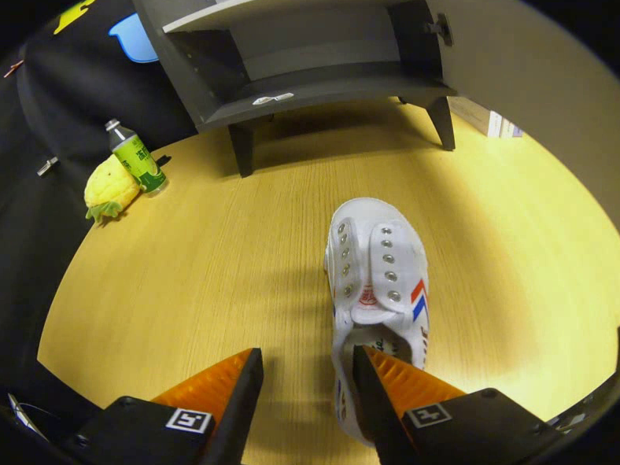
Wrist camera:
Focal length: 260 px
Find the depth of the green bottle at <135, 157>. Roughly is fine.
Roughly 37cm
Tell me the distance from the viewpoint to the light wooden tabletop at <206, 267>. Roughly is fine.
Roughly 27cm
Given 20cm, is the yellow plush pineapple at <108, 187> nearer the camera than that?
No
Is the gap between the camera and the spot at <305, 345> smaller than 42cm?
Yes
Which has the larger distance to the camera, the spot at <169, 104> or the spot at <139, 308>?
The spot at <169, 104>
For this image, determine the depth of the spot at <157, 228>. Roughly is fine.
Roughly 35cm
nearer the camera? the spot at <119, 277> or the spot at <326, 348>
The spot at <326, 348>
the depth at the spot at <223, 286>? Roughly is fine.
Roughly 25cm
